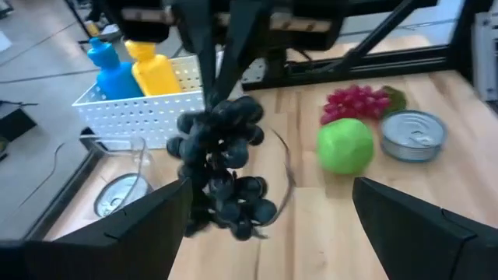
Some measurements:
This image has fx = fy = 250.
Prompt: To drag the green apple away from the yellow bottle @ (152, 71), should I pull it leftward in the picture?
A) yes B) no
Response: B) no

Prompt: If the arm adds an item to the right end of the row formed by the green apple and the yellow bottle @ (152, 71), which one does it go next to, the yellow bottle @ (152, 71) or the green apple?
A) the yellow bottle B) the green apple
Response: B) the green apple

